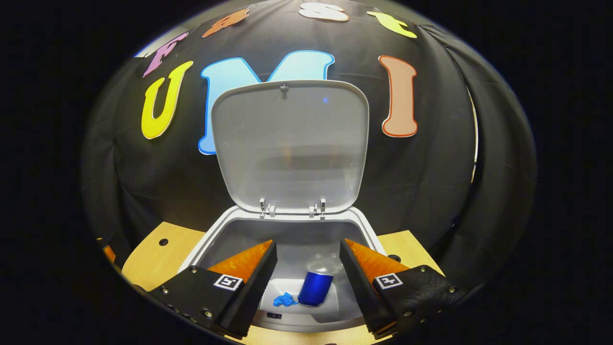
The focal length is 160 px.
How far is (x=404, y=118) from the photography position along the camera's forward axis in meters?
0.346

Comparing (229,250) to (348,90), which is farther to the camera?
(229,250)

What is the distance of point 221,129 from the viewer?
0.163 meters

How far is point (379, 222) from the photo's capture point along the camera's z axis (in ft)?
1.583

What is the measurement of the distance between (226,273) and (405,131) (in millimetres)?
506

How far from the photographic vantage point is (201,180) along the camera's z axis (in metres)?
0.364

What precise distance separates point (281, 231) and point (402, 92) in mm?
499

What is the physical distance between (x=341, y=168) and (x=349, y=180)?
2.3cm

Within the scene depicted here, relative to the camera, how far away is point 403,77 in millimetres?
288

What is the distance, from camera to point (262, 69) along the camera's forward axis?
0.888 ft

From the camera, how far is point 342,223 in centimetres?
21.3

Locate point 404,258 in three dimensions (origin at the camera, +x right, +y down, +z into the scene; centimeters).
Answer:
(31.8, 30.2, 35.5)

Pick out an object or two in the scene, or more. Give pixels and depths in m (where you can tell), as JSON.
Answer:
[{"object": "blue pop can", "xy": [315, 287]}, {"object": "small blue crumpled paper", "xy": [285, 300]}, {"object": "bin", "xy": [210, 235], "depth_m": 0.157}, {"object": "raised lid", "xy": [289, 143], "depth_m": 0.176}]

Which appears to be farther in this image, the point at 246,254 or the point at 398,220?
the point at 398,220

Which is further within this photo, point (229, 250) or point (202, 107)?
point (202, 107)

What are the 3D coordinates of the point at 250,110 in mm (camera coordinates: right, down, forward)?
(-67, -88, 154)

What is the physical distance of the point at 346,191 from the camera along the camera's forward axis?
20.5cm

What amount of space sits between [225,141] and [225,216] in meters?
0.126
